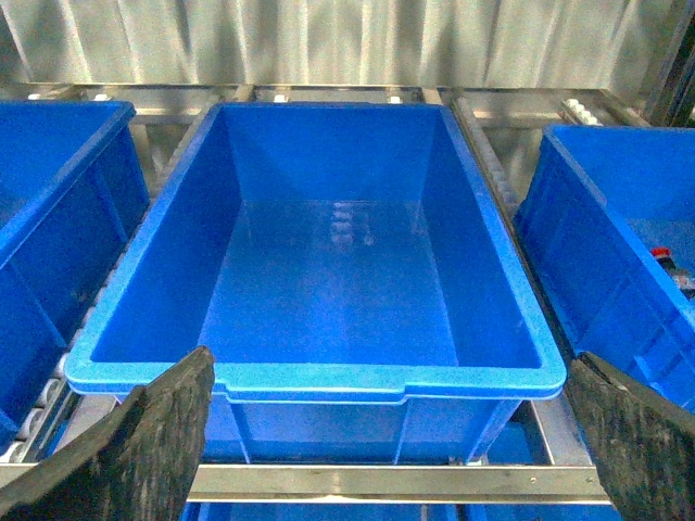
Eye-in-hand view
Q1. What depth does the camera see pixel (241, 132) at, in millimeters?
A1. 662 millimeters.

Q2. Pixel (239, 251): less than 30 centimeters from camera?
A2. Nope.

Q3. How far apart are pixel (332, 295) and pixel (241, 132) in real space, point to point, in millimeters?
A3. 296 millimeters.

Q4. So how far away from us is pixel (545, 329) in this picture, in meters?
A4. 0.314 meters.

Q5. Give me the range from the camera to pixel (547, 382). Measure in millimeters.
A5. 276 millimeters.

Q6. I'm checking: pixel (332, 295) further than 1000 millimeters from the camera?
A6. Nope.

